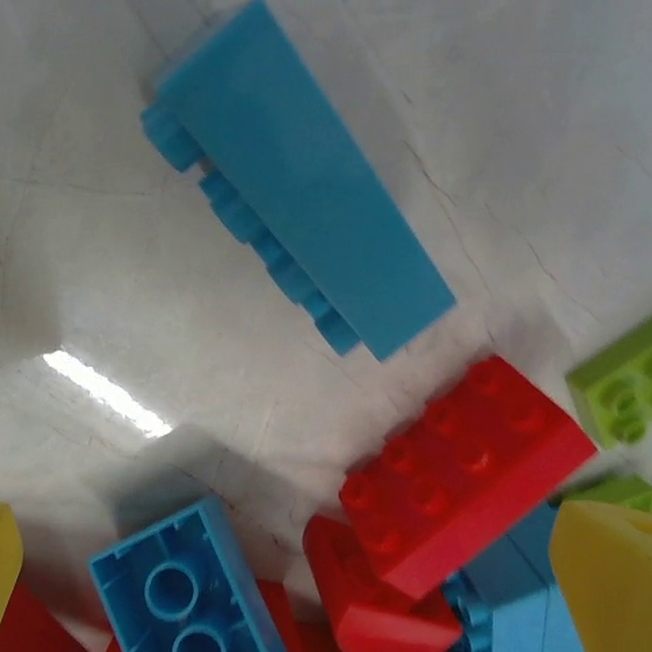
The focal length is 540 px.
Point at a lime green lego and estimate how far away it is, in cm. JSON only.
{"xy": [648, 374], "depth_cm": 16.2}
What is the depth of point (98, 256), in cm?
11.2
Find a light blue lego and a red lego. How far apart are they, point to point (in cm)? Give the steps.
Light blue lego: at (177, 591), depth ≈ 13.0 cm
Red lego: at (492, 447), depth ≈ 13.5 cm
Gap in the image plane ≈ 8.6 cm
Depth gap = 13.5 - 13.0 = 0.5 cm
Distance = sqrt(gap in the image plane^2 + depth gap^2) = sqrt(8.6^2 + 0.5^2) = 8.6 cm
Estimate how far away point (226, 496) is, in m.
0.15
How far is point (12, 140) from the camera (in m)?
0.10
